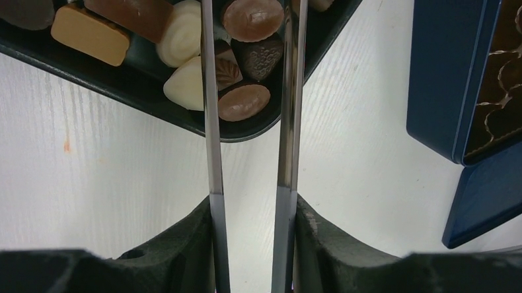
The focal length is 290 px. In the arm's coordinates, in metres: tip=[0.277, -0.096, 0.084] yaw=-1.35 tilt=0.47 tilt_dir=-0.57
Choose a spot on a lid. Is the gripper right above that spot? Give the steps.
Lid: at (493, 197)
Spot straight below the gripper: (219, 133)
Offset right in the image ~ 0.406 m
Offset up in the image ~ -0.179 m
Image right, in the arm's axes = (cos(yaw), sin(yaw)) = (cos(-1.35), sin(-1.35)) = (0.219, -0.976)
Image up, in the arm's axes = (-sin(yaw), cos(yaw)) = (0.976, 0.219)
Move = offset right * image right + offset up * image up = 0.406 * (0.219, -0.976) + (-0.179) * (0.976, 0.219) = (-0.086, -0.435) m
Target = tip + move = (0.277, -0.096) + (-0.086, -0.435) = (0.191, -0.531) m
Length of the move = sqrt((-0.086)**2 + (-0.435)**2) = 0.443 m
Lined up (within 0.02 m)? 0.443 >= 0.02, so no
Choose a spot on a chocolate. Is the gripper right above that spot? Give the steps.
Chocolate: at (258, 55)
Spot straight below the gripper: (219, 133)
Offset right in the image ~ 0.024 m
Offset up in the image ~ 0.056 m
Image right, in the arm's axes = (cos(yaw), sin(yaw)) = (cos(-1.35), sin(-1.35)) = (0.219, -0.976)
Image up, in the arm's axes = (-sin(yaw), cos(yaw)) = (0.976, 0.219)
Move = offset right * image right + offset up * image up = 0.024 * (0.219, -0.976) + 0.056 * (0.976, 0.219) = (0.060, -0.011) m
Target = tip + move = (0.277, -0.096) + (0.060, -0.011) = (0.337, -0.107) m
Length of the move = sqrt(0.060**2 + (-0.011)**2) = 0.061 m
Lined up (within 0.02 m)? 0.061 >= 0.02, so no
